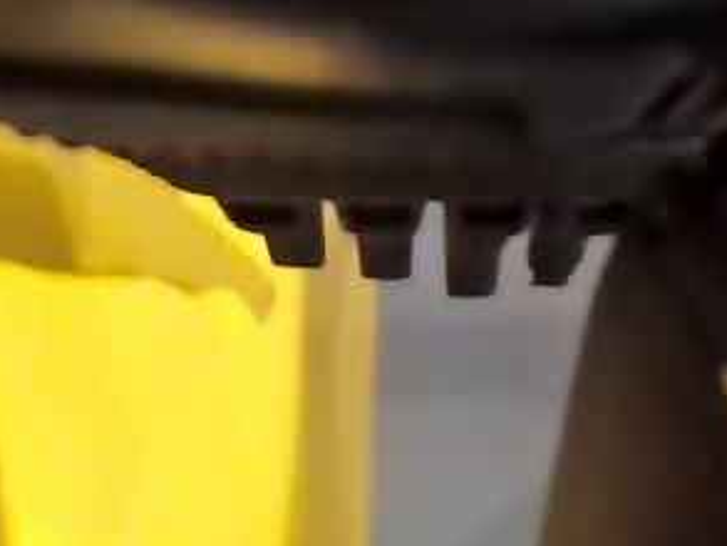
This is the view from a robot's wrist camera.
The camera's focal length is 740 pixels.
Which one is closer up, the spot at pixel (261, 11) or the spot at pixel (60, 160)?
Closer: the spot at pixel (261, 11)
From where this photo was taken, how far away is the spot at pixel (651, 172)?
Looks like 0.070 meters.
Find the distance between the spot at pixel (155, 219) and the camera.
Close to 0.143 meters.
